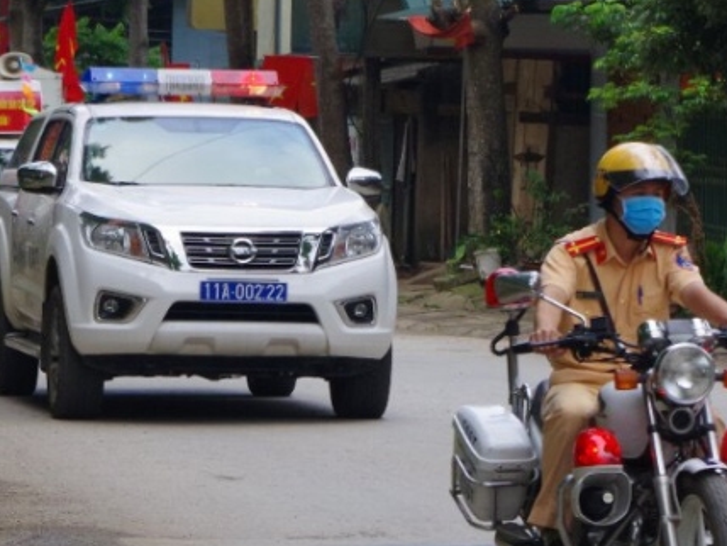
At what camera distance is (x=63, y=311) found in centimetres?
1748

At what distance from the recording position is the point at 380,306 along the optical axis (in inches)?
689

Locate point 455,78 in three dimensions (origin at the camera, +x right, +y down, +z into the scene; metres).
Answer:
(1.27, -2.70, 42.66)

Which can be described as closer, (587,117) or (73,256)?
(73,256)

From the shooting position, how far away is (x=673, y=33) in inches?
985

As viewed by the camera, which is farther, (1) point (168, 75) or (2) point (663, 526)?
(1) point (168, 75)

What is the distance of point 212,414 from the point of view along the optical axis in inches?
717

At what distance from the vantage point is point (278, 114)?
61.9 feet

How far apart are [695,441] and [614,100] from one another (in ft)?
74.1

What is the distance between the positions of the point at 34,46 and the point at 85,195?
3492 centimetres

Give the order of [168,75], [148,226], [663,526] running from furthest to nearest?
[168,75] > [148,226] > [663,526]

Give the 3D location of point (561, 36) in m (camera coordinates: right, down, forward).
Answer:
(2.32, -2.76, 35.80)

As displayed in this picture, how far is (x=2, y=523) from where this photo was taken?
42.2 ft

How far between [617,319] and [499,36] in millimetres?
24282

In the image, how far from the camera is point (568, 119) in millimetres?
38837

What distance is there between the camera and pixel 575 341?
9.21m

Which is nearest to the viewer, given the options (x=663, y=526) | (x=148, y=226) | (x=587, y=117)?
(x=663, y=526)

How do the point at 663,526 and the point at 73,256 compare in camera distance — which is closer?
the point at 663,526

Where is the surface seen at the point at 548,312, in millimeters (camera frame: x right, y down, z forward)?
(565, 122, 9353)

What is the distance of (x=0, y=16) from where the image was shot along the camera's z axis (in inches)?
2505

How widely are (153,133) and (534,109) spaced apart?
21002mm

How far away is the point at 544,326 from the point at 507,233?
24.5m

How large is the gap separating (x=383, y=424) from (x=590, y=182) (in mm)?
21683
